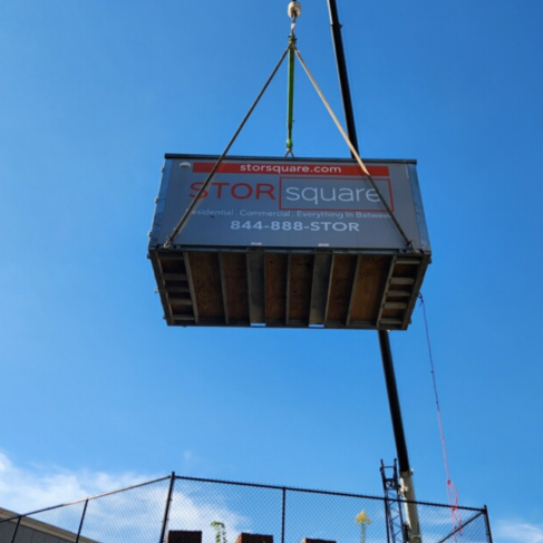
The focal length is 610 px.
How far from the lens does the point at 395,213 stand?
447 inches

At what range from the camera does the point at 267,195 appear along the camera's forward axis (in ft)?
38.3

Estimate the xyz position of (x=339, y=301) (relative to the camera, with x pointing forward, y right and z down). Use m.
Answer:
(11.86, 1.32, 0.58)

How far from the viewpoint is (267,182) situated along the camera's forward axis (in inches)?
471

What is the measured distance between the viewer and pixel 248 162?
12.4 metres

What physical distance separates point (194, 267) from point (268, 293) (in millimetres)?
1564

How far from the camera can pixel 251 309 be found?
11.9 metres

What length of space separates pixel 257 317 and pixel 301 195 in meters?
2.54

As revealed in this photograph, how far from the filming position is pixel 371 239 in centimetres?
1088

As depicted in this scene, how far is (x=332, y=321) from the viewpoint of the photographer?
12.3 metres

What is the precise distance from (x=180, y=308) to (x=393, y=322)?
4.18 m

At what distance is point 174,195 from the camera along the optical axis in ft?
38.7

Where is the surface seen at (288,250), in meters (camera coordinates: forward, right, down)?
(10.69, 0.29, -0.37)

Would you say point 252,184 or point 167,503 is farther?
point 252,184

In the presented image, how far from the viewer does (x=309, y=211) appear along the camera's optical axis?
11.3 meters

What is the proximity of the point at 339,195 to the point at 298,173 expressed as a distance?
101 centimetres

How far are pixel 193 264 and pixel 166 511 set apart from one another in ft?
13.6

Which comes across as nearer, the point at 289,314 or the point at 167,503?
the point at 167,503

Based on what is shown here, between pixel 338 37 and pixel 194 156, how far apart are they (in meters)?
6.52

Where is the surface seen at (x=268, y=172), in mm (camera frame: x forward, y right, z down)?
(12179, -64, -1963)

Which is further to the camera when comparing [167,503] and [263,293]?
[263,293]
